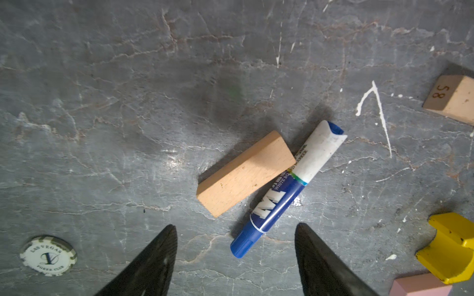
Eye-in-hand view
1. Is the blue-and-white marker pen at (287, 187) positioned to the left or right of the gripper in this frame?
right
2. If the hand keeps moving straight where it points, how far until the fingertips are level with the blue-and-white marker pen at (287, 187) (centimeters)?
3.8 centimeters
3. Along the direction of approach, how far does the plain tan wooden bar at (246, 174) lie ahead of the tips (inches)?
1.5 inches
